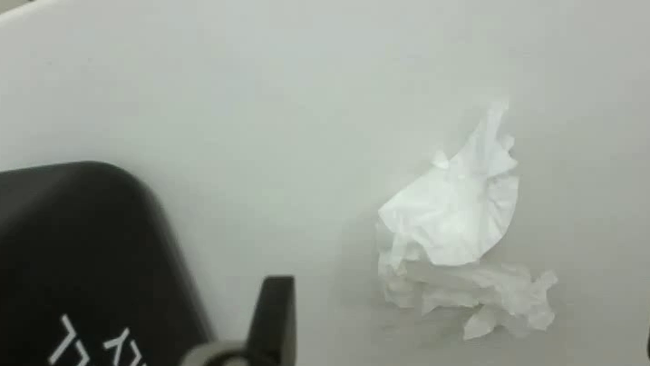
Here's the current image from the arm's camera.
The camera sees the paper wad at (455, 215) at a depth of 11.8 inches.
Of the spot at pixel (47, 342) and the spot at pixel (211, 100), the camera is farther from the spot at pixel (211, 100).
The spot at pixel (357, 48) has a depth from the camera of 11.4 inches.
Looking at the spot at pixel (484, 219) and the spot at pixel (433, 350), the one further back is the spot at pixel (433, 350).
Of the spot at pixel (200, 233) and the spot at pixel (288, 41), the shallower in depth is the spot at pixel (288, 41).
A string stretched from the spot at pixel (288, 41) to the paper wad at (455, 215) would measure 4.2 inches.
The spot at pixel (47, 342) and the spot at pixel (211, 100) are 5.1 inches apart.
